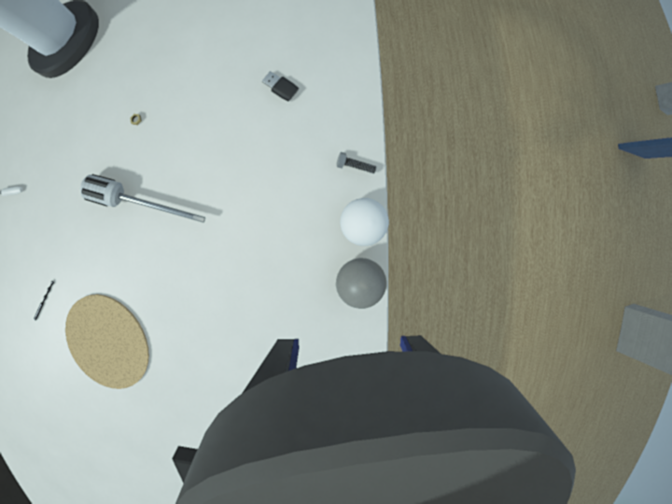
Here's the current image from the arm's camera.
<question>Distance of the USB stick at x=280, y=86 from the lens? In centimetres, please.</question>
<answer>Somewhere near 24.5cm.</answer>
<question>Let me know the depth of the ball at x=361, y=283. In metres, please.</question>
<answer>Roughly 0.244m from the viewpoint.</answer>
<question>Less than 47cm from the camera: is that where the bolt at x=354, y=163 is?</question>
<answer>yes</answer>
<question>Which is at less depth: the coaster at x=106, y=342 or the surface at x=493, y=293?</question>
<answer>That would be the coaster at x=106, y=342.</answer>
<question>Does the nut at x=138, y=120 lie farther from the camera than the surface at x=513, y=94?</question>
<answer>no</answer>
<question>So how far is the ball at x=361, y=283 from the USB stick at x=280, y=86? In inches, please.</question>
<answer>Estimated: 7.0in.</answer>
